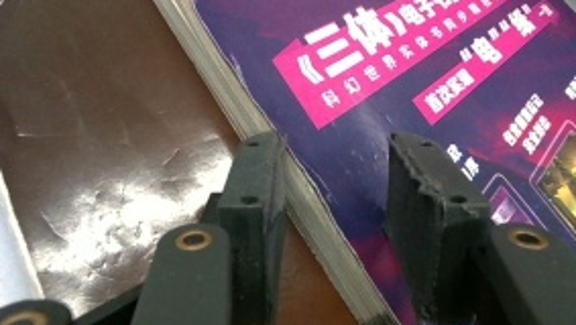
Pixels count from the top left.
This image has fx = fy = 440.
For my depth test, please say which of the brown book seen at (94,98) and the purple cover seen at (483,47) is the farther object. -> The purple cover
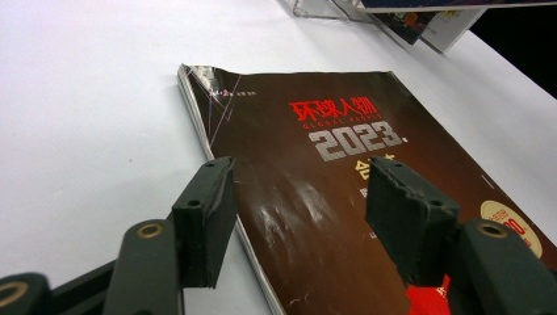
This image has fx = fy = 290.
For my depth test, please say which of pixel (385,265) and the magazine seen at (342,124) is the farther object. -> The magazine seen at (342,124)
